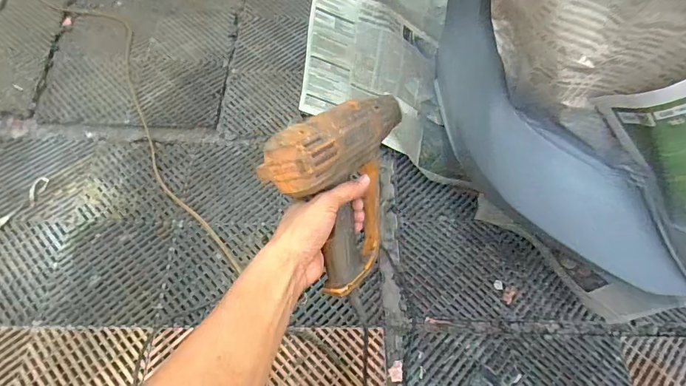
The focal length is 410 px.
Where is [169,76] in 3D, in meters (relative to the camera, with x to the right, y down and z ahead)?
(-0.420, -0.282, 1.001)

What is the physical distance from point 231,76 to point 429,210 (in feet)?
1.909

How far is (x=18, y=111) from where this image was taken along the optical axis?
0.932 metres

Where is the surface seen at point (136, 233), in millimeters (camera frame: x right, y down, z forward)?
(-401, 78, 802)

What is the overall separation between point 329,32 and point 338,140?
0.427 meters

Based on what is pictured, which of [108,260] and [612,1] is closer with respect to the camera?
[612,1]

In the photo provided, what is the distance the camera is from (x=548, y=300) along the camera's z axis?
2.574ft

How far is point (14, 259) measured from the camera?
0.755 m

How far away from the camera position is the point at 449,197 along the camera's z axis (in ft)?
2.870

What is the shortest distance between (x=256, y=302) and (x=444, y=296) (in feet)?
1.682

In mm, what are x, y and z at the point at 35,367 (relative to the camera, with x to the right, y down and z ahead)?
(-498, 283, 669)

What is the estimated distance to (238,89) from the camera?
3.274 ft

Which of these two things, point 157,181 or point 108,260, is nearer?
point 108,260

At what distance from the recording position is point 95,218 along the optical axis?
2.650 ft

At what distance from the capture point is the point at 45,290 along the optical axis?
733mm

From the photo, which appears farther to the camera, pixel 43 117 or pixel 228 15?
pixel 228 15

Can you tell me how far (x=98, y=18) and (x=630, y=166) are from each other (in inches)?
47.84

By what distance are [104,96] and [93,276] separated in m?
0.440

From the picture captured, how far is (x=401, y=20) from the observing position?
677mm

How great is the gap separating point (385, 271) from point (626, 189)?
0.440 meters

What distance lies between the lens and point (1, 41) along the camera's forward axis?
1.016 meters

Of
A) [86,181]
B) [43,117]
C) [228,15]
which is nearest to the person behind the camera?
[86,181]

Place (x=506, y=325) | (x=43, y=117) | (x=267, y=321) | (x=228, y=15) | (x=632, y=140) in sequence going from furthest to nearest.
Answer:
(x=228, y=15) → (x=43, y=117) → (x=506, y=325) → (x=632, y=140) → (x=267, y=321)
